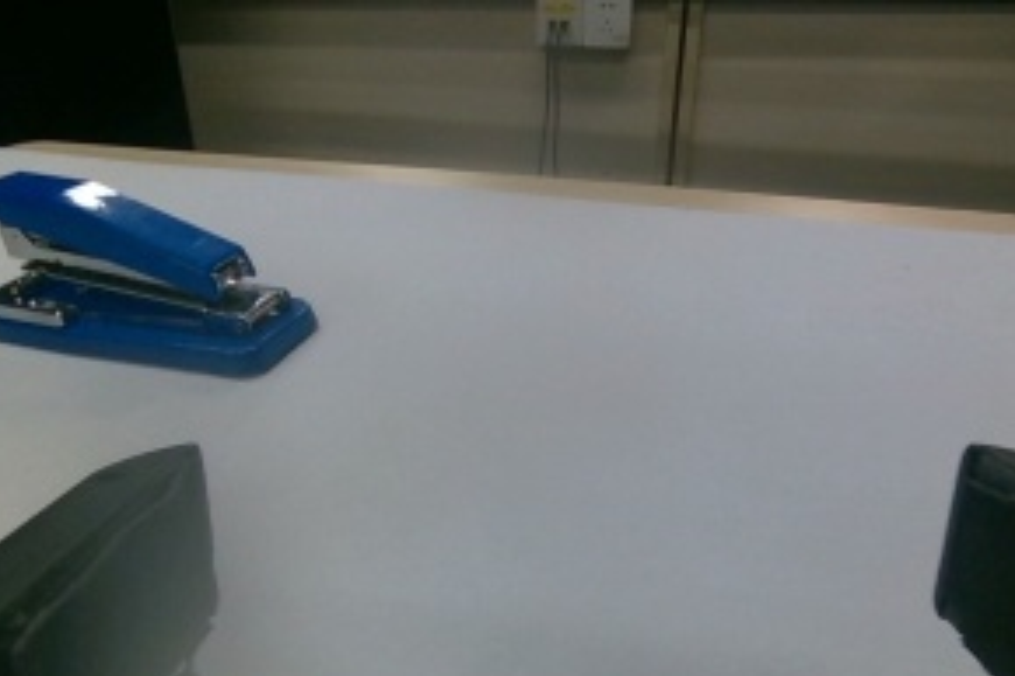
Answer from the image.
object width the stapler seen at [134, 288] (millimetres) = 57
